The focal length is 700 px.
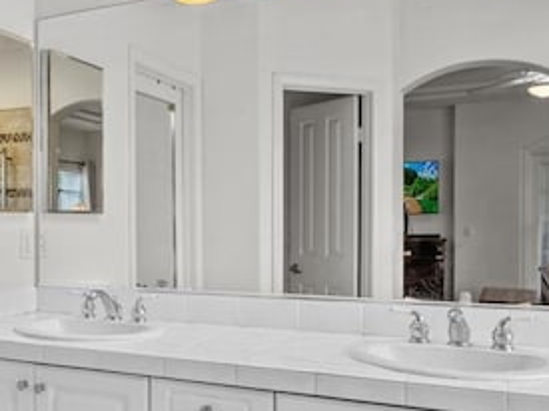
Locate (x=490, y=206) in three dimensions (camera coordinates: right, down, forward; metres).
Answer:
(0.62, 0.01, 2.21)

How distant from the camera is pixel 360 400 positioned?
5.49 feet

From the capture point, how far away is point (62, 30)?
268cm

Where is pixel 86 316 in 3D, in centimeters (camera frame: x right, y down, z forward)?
(-69, 41, 249)

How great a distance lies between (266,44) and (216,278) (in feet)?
2.70

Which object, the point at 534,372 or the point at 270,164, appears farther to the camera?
the point at 270,164

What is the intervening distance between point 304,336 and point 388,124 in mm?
709

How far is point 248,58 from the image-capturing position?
97.0 inches

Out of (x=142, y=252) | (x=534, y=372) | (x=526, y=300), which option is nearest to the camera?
(x=534, y=372)

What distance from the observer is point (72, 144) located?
2672 millimetres

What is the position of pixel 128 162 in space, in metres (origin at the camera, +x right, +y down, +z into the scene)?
(-0.55, -0.16, 2.61)

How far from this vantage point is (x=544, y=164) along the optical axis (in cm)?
215

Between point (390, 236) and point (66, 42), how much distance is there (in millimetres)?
1433

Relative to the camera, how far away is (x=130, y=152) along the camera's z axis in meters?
2.60

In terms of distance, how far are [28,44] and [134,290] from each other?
3.45 ft

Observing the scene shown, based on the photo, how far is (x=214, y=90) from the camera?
2.50 m

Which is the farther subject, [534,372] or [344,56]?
[344,56]

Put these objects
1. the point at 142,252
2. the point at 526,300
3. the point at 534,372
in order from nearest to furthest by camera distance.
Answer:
the point at 534,372 < the point at 526,300 < the point at 142,252

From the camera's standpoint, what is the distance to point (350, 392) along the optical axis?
1.68 meters

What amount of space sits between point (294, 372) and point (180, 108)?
1.18 metres

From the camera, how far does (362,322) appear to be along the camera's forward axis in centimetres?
227

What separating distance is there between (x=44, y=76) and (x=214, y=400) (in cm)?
156
